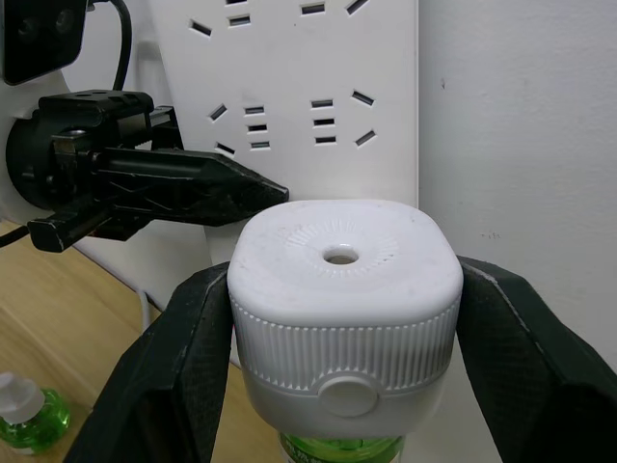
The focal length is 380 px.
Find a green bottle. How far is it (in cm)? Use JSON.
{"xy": [361, 448], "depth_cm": 9.9}
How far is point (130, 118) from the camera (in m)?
0.151
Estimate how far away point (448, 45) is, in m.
0.156
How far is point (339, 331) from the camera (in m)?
0.075
